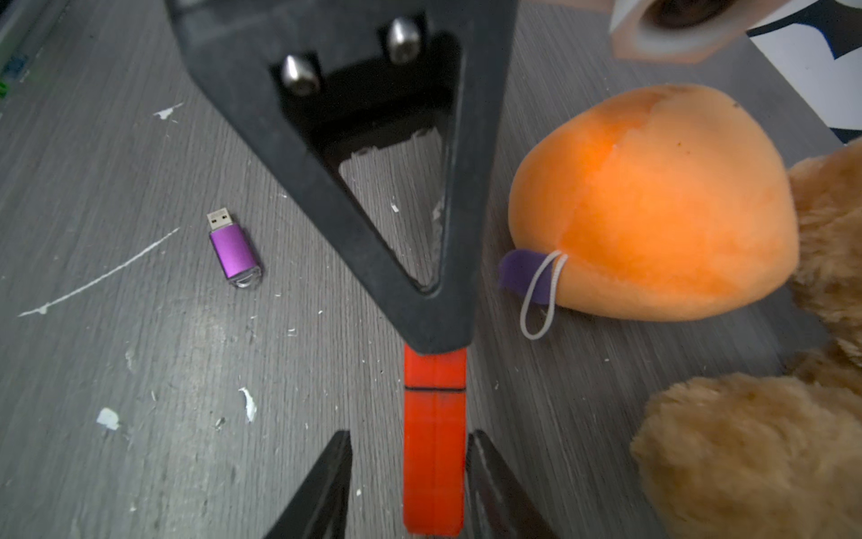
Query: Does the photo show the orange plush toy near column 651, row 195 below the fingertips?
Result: no
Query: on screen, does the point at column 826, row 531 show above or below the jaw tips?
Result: below
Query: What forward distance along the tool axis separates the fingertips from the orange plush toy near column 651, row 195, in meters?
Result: 0.053 meters
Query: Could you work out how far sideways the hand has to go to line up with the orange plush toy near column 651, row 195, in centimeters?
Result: 8.9 centimeters right
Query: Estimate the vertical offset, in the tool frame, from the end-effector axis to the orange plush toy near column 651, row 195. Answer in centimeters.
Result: 6.1 centimeters up
